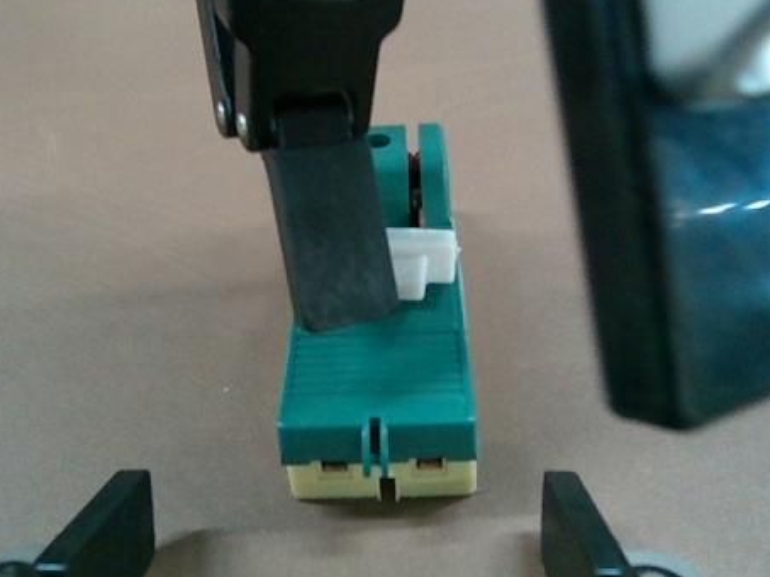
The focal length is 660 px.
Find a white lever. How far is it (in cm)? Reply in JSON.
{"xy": [424, 257], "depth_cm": 16.5}
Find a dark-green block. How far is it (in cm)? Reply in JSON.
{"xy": [379, 375], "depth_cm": 15.0}
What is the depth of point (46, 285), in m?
0.23
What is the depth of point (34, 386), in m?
0.19
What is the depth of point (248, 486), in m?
0.16
